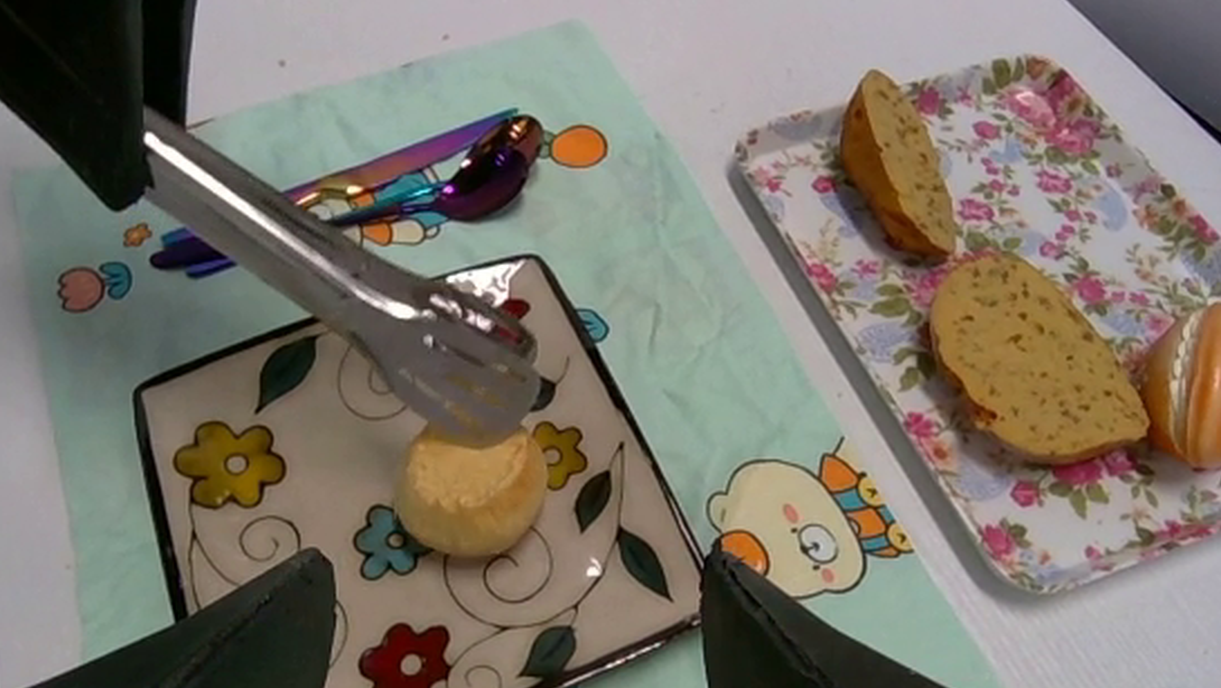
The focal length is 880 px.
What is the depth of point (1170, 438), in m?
0.384
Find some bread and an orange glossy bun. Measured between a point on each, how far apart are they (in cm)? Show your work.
Bread: at (471, 487), depth ≈ 34.6 cm
Orange glossy bun: at (1210, 377), depth ≈ 37.4 cm
Gap in the image plane ≈ 31.9 cm
Depth gap = 37.4 - 34.6 = 2.8 cm
Total distance = √(gap in the image plane² + depth gap²) = √(31.9² + 2.8²) = 32.0 cm
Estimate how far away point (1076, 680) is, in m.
0.363
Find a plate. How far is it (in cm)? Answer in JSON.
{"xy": [238, 465], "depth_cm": 40.3}
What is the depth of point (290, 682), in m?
0.123
